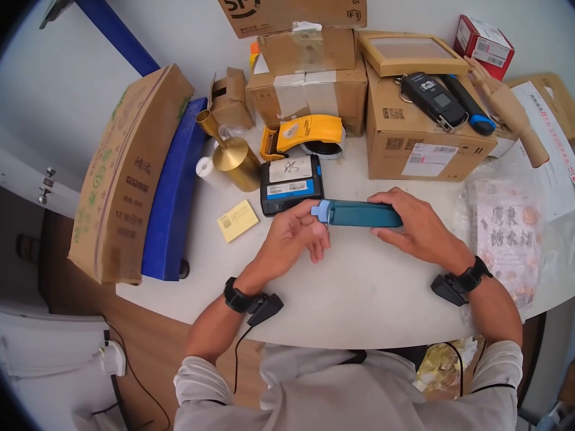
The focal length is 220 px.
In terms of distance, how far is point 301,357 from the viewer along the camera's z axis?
17.14 inches

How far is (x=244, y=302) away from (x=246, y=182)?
0.224 meters

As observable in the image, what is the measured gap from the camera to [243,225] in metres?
0.419

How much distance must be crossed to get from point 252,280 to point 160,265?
0.178 m

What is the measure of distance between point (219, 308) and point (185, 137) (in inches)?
13.13

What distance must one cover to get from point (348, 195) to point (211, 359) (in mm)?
405

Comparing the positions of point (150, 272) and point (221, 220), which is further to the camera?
point (221, 220)

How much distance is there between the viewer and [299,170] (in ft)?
1.232

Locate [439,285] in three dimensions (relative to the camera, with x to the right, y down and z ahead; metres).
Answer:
(0.246, 0.116, 0.285)

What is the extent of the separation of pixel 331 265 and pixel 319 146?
22.2 cm

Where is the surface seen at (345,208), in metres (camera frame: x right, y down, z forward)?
(0.079, -0.010, 0.293)

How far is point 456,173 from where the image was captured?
0.308m

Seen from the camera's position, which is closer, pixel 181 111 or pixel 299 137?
pixel 299 137

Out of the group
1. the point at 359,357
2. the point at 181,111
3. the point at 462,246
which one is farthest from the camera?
the point at 181,111

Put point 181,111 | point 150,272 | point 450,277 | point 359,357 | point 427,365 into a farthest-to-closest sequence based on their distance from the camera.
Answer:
point 427,365 → point 181,111 → point 359,357 → point 150,272 → point 450,277

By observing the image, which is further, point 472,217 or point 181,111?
point 181,111

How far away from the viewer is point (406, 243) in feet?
0.936

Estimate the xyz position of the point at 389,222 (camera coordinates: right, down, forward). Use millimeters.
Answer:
(140, 10, 284)

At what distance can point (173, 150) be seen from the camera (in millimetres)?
401

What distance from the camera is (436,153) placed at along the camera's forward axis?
0.890 feet

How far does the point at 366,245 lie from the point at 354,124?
0.761ft

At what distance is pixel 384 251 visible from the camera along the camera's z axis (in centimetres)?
35.3

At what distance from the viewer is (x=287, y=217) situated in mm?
300
